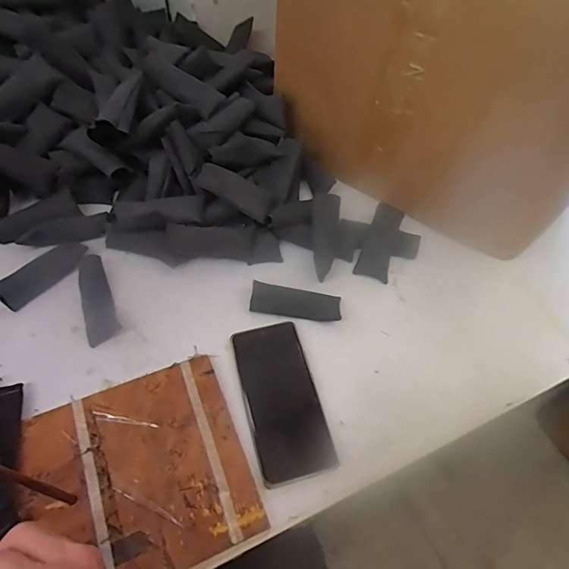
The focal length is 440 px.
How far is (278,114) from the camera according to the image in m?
0.606

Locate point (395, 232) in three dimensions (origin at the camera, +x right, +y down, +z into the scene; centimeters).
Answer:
(14.3, -6.7, 56.3)

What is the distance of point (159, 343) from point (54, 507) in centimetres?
17.4

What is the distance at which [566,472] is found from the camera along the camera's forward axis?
47.28 inches

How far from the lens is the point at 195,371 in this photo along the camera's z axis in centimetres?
46.3

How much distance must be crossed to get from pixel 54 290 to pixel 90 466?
0.725 feet

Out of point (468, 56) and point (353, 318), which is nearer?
point (468, 56)

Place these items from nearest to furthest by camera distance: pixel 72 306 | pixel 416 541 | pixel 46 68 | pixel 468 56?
1. pixel 468 56
2. pixel 72 306
3. pixel 46 68
4. pixel 416 541

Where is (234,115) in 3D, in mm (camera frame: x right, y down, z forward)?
(-65, -218, 566)

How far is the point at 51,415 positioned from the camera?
0.433m

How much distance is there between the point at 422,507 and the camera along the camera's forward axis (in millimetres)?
1095

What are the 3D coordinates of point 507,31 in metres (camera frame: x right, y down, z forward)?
(0.205, -0.233, 0.403)

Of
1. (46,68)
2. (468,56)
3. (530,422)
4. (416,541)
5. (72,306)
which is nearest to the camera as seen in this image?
(468,56)

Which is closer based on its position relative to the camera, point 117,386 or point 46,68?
point 117,386

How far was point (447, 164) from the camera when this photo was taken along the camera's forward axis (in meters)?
0.518

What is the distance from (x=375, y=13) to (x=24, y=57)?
45.8cm

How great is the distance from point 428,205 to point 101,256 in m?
0.414

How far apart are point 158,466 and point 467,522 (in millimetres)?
990

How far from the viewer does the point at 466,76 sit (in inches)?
17.53

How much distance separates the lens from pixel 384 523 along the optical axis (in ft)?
3.525

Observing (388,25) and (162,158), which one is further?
(162,158)

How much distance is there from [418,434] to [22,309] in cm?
46.3

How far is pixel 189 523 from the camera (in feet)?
1.264
